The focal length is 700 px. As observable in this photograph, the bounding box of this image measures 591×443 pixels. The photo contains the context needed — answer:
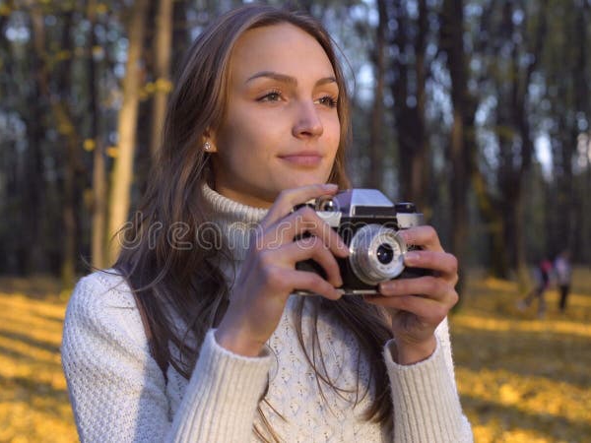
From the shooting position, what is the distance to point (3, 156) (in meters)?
38.9

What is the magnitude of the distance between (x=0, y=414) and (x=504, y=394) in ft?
17.5

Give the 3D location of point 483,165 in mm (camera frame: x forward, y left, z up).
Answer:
(34000, -8939, 2655)

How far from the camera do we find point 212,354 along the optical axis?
1.44 m

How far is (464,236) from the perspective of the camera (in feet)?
47.3

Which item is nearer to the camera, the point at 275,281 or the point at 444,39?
the point at 275,281

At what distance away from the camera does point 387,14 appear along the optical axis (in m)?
16.3

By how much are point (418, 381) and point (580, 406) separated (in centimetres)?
629

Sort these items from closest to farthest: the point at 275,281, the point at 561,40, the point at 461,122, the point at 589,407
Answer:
the point at 275,281, the point at 589,407, the point at 461,122, the point at 561,40

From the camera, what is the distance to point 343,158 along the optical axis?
2143mm

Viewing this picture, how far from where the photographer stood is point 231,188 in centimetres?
186

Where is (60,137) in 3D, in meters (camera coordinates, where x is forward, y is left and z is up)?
(25.06, 8.47, 3.04)

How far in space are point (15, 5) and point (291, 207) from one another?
10.6 meters

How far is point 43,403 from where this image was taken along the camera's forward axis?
7528mm

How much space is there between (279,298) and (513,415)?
6.17m

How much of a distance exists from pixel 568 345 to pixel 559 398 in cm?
372

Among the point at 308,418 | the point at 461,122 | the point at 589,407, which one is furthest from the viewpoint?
the point at 461,122

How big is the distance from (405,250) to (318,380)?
1.38ft

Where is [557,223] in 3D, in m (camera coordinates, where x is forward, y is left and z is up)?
(38.18, -13.93, -0.13)

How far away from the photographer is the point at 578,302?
1659 centimetres

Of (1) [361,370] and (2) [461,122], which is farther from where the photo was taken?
(2) [461,122]

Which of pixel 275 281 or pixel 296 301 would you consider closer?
pixel 275 281

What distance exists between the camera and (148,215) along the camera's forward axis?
6.37ft
